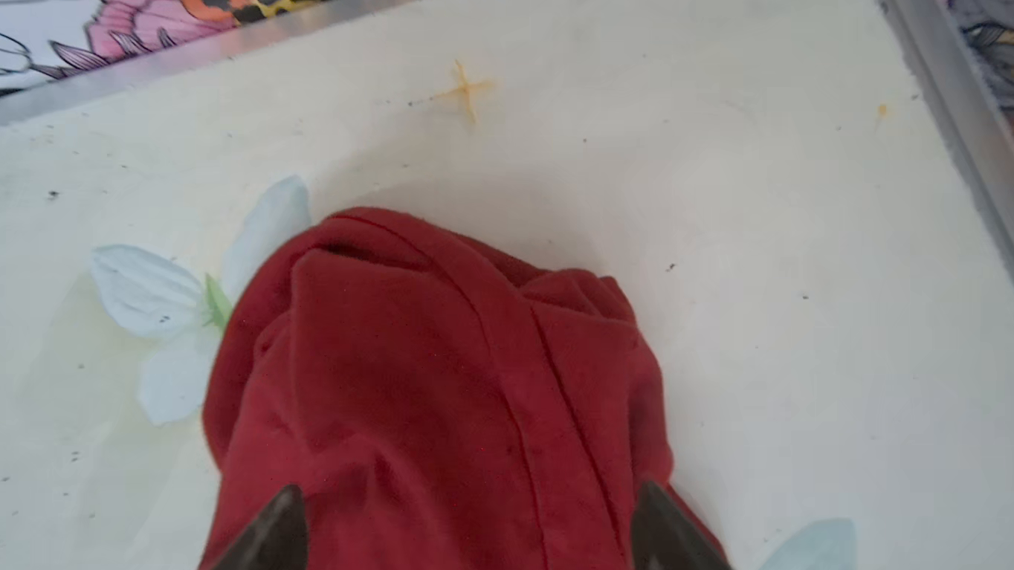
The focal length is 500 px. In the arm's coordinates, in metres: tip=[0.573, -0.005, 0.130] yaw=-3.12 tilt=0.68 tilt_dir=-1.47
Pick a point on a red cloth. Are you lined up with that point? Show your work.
Red cloth: pixel (434, 382)
Spot straight below the gripper: (475, 455)
Gap right in the picture ≈ -0.012 m
Gap up in the picture ≈ 0.018 m
Picture right, in the arm's axes = (cos(yaw), sin(yaw)) = (cos(-3.12), sin(-3.12)) = (-1.000, -0.022)
Picture up, in the arm's axes = (-sin(yaw), cos(yaw)) = (0.022, -1.000)
Move = gap right * picture right + gap up * picture up = -0.012 * (-1.000, -0.022) + 0.018 * (0.022, -1.000) = (0.012, -0.018) m
Goal = tip + move = (0.573, -0.005) + (0.012, -0.018) = (0.585, -0.023) m
Distance to move = sqrt(0.012^2 + (-0.018)^2) = 0.022 m
Lined up (within 0.02 m)? 0.022 >= 0.02, so no
